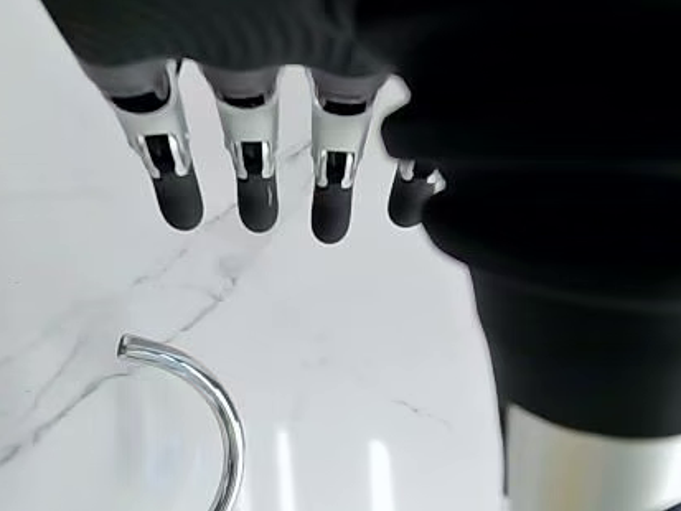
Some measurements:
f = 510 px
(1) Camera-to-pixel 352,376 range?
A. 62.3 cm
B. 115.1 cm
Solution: A
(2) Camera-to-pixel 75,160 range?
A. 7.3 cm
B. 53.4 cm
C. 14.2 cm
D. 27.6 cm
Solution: B
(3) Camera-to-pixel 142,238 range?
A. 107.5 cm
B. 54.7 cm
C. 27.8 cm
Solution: B
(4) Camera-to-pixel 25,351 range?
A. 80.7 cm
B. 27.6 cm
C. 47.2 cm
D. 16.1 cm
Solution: C
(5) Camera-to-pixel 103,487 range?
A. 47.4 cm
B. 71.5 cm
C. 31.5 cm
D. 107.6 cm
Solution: A
